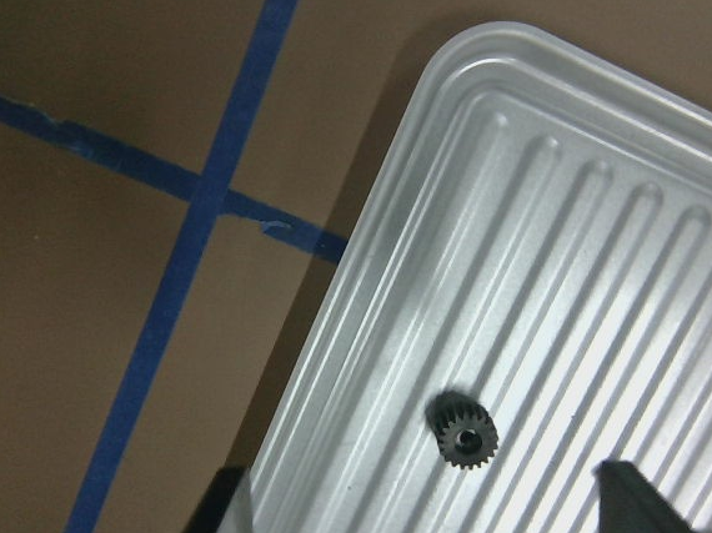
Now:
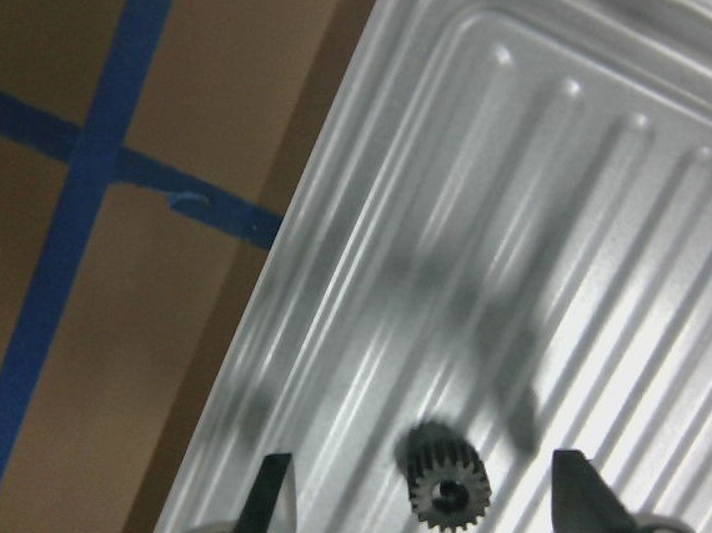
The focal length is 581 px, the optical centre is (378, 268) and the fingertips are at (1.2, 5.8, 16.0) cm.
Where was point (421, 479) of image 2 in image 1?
[446, 429]
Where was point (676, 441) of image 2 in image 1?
[636, 402]
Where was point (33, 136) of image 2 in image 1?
[164, 182]
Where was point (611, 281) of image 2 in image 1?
[584, 282]
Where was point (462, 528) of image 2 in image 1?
[477, 466]
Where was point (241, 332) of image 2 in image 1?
[315, 326]
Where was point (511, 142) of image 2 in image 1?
[509, 182]
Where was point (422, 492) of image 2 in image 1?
[448, 439]
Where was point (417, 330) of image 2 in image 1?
[442, 319]
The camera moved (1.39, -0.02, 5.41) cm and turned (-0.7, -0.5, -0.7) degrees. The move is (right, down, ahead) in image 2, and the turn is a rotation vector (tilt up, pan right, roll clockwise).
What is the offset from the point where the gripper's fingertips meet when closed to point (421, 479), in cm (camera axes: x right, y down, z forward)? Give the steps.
In image 1: (446, 429)
Lens distortion: small
With the camera's turn undone = (446, 429) rotated by (0.7, 0.5, 0.7) degrees = (449, 422)
Disparity in y = 422 − 479 = -57 px
Pixels from centre = 422 − 268 = 154 px
Depth = (focal length × move down − pixels from centre × move ahead) / disparity = (581 × (-0.02) − 154 × 5.41) / (-57) = (-11.62 − 833.14) / (-57) = -844.76 / (-57) = 14.8 cm
Right of the camera = (x − centre x) × depth / focal length = (421 − 378) × 14.8 / 581 = 1.1 cm
Down from the camera = (y − centre y) × depth / focal length = (479 − 268) × 14.8 / 581 = 5.4 cm
Offset = (right, down, depth) − fingertips = (1.1, 5.4, 14.8) − (1.2, 5.8, 16.0) = (-0.1, -0.4, -1.2) cm
Would the fingertips close on that exact spot? yes
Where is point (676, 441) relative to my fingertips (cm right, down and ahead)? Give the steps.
In image 1: (636, 402)
Lens distortion: small
With the camera's turn undone = (636, 402) rotated by (0.7, 0.5, 0.7) degrees = (640, 398)
Disparity in y = 398 − 441 = -43 px
Pixels from centre = 398 − 268 = 130 px
Depth = (focal length × move down − pixels from centre × move ahead) / disparity = (581 × (-0.02) − 130 × 5.41) / (-43) = (-11.62 − 703.3) / (-43) = -714.92 / (-43) = 16.6 cm
Right of the camera = (x − centre x) × depth / focal length = (676 − 378) × 16.6 / 581 = 8.5 cm
Down from the camera = (y − centre y) × depth / focal length = (441 − 268) × 16.6 / 581 = 4.9 cm
Offset = (right, down, depth) − fingertips = (8.5, 4.9, 16.6) − (1.2, 5.8, 16.0) = (7.3, -0.9, 0.6) cm
Would the fingertips close on that exact spot? no
